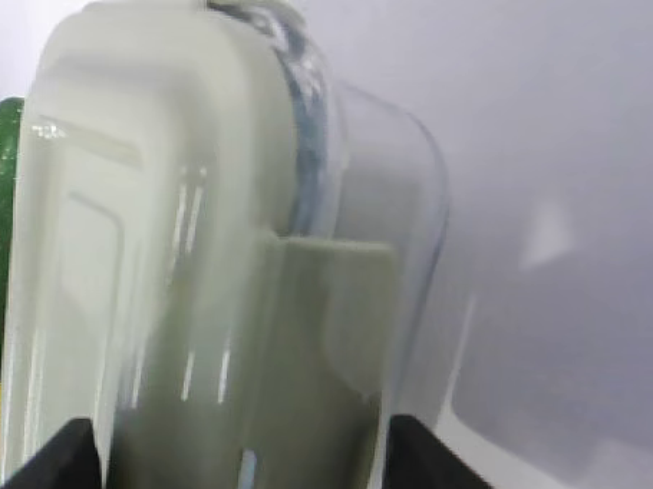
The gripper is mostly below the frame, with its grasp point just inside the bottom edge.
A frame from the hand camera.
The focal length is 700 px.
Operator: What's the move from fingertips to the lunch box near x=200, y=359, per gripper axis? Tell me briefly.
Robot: Move the gripper 0.005m to the left, 0.029m up and 0.015m back.
